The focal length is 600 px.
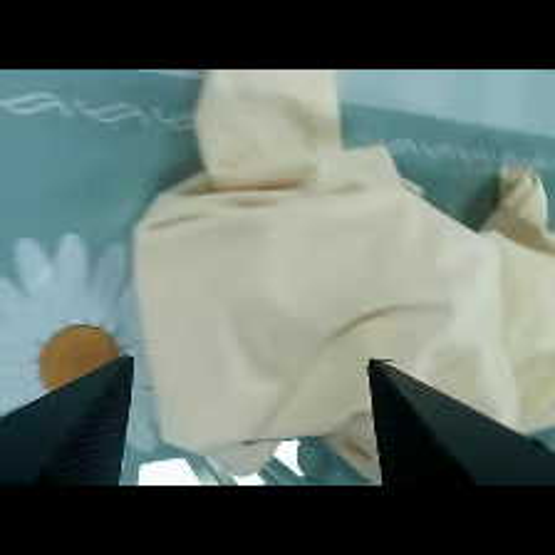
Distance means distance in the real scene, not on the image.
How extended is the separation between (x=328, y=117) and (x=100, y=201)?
13.6 cm

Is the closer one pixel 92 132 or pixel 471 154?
pixel 92 132

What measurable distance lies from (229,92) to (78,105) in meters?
0.07

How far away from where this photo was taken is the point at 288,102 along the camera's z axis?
0.31 meters

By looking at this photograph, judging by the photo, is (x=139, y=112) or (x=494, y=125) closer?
(x=139, y=112)

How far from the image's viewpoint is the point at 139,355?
0.29 m

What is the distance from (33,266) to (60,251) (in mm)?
13

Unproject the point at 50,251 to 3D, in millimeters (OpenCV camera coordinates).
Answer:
(-90, -16, 259)

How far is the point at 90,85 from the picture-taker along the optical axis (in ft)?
0.84

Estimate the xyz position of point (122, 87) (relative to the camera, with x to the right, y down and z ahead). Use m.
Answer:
(-0.060, -0.088, 0.263)

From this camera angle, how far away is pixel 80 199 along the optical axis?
0.858 feet

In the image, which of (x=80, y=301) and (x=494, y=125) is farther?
(x=494, y=125)

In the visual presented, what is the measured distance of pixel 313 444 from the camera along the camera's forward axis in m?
0.36

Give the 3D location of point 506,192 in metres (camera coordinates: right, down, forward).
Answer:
(0.177, -0.068, 0.425)

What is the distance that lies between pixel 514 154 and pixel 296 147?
0.19 metres

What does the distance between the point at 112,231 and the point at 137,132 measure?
0.05 m

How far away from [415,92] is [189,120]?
153 mm

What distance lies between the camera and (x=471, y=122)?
393 mm

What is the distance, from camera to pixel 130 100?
26.6 centimetres

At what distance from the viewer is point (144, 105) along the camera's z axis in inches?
10.64

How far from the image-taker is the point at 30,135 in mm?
245
